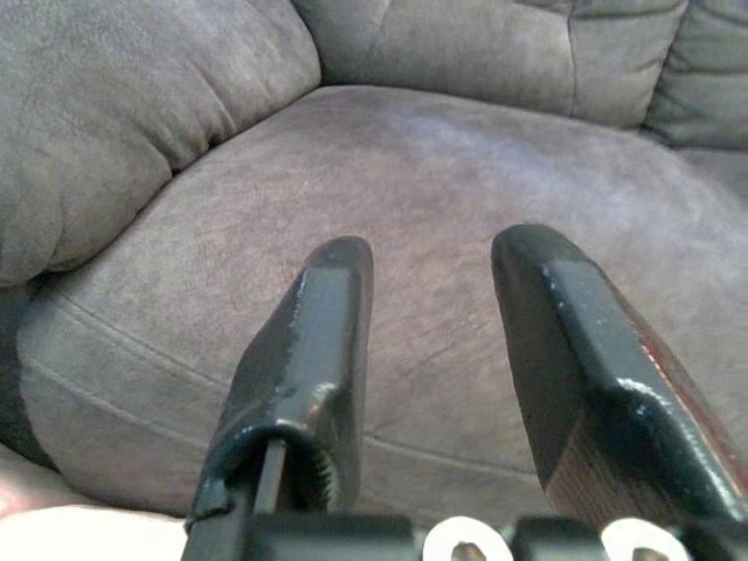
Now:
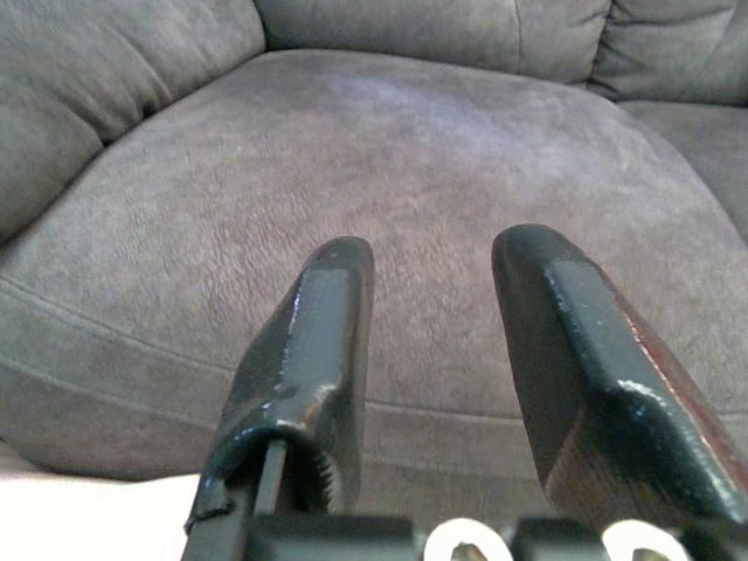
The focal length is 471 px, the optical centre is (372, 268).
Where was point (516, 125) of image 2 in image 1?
[580, 172]
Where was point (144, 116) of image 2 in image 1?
[209, 146]
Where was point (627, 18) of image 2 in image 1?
[684, 66]
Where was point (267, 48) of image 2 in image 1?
[322, 83]
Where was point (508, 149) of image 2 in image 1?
[575, 196]
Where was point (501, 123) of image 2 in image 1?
[565, 169]
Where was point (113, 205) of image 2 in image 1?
[183, 235]
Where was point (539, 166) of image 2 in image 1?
[608, 216]
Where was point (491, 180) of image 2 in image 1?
[560, 229]
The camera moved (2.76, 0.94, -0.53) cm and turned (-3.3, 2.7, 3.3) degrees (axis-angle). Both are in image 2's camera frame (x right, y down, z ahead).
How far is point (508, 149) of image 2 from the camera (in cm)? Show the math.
In image 1: (575, 196)
Lens distortion: small
With the camera's turn undone = (575, 196) rotated by (3.3, -2.7, -3.3) degrees = (546, 159)
Shift in x = 546 - 508 = 38 px
Pixels from centre = 546 - 372 = 174 px
Depth = (focal length * move right - pixels from centre * move ahead) / shift = (471 * 2.76 - 174 * (-0.53)) / 38 = (1299.96 - (-92.22)) / 38 = 1392.18 / 38 = 36.6 cm
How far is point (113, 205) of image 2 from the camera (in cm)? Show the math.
In image 1: (183, 235)
Lens distortion: small
With the camera's turn undone = (183, 235) rotated by (3.3, -2.7, -3.3) degrees = (153, 219)
Shift in x = 153 - 113 = 40 px
Pixels from centre = 153 - 372 = -219 px
Depth = (focal length * move right - pixels from centre * move ahead) / shift = (471 * 2.76 - (-219) * (-0.53)) / 40 = (1299.96 - 116.07) / 40 = 1183.89 / 40 = 29.6 cm
